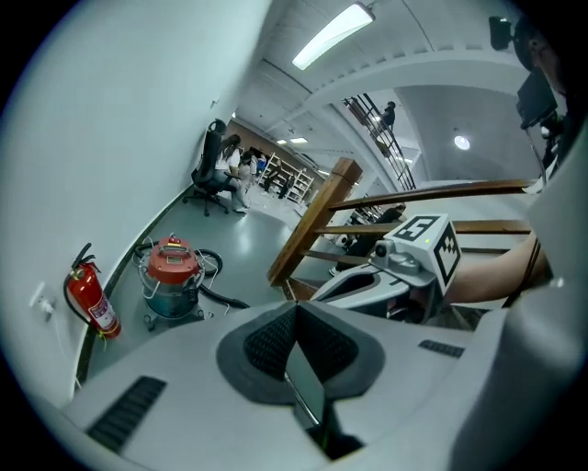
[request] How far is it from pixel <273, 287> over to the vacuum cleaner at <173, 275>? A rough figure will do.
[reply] The distance is about 1.0m.
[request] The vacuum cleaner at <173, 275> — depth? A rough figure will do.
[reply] I'd estimate 0.4m.
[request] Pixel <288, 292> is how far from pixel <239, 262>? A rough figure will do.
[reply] I get 0.6m.
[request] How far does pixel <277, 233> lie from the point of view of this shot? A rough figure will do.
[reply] 2.6m or so.
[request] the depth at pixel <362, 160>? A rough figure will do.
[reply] Somewhere near 3.2m.
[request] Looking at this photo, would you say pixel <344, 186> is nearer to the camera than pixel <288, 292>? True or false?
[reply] true
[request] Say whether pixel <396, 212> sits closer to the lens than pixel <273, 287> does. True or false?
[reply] false
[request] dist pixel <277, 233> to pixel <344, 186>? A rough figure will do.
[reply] My estimate is 1.8m.
